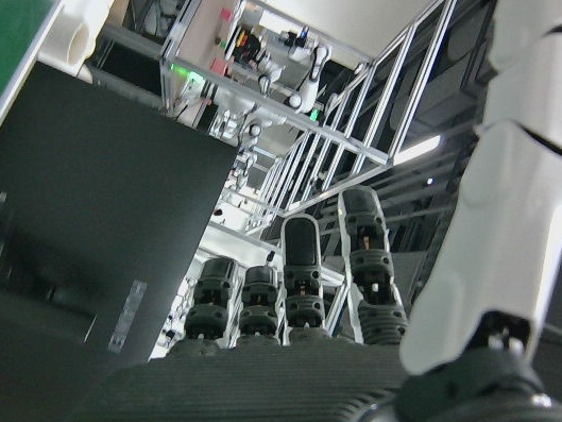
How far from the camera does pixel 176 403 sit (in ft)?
0.268

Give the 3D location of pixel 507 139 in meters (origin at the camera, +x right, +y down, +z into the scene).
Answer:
(0.035, -0.011, 0.078)

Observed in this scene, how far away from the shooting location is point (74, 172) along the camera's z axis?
0.596 m

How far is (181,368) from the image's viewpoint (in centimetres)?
9.2

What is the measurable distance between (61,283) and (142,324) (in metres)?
0.117

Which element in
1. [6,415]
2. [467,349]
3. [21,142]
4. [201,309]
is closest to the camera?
[467,349]

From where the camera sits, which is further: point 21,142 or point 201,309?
point 21,142

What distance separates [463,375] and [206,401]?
0.136 ft

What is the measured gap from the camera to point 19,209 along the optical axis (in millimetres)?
604

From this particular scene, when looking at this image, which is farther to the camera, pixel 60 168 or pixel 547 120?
pixel 60 168

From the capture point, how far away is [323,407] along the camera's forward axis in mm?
80

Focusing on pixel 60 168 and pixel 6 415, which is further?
pixel 6 415

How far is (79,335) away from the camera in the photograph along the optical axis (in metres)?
0.562

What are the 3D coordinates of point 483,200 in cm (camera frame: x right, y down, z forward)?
(3.1, -0.2, 7.7)

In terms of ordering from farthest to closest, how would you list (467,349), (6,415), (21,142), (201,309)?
(6,415) → (21,142) → (201,309) → (467,349)

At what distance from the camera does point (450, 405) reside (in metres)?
0.069

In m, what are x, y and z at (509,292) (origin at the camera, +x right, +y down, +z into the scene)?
(0.033, 0.012, 0.071)

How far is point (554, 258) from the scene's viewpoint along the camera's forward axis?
2.86 inches

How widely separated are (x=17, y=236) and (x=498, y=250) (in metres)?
0.650

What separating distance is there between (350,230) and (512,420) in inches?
5.74

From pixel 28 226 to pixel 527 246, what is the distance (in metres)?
0.641

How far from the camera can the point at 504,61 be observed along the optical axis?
0.086m
